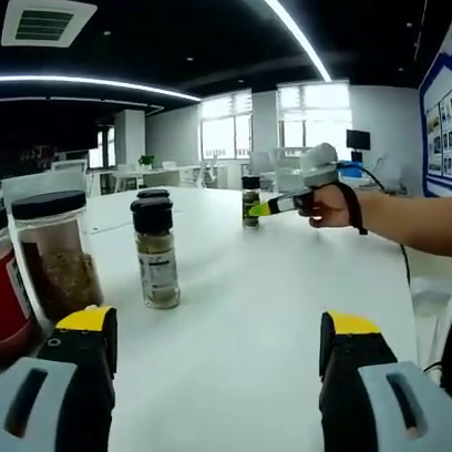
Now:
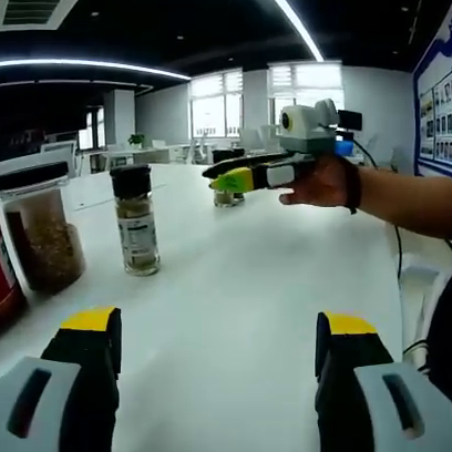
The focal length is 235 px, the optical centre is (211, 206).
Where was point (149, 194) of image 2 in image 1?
[170, 229]
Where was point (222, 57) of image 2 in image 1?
[231, 78]
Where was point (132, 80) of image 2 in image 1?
[143, 100]
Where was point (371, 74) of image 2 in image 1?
[378, 92]
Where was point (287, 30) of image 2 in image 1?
[295, 50]
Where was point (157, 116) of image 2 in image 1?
[168, 137]
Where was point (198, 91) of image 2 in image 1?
[208, 112]
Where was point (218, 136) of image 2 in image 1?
[228, 158]
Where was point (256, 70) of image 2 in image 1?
[265, 91]
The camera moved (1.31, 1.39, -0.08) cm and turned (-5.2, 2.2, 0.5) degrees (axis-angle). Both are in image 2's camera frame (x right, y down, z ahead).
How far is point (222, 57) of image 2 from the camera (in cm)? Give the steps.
Same point in image 1: (231, 78)
Lens distortion: too large to triangulate
Estimated depth: about 402.6 cm
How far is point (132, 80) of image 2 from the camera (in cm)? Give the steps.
Same point in image 1: (143, 100)
Lens distortion: too large to triangulate
Estimated depth: about 505.4 cm
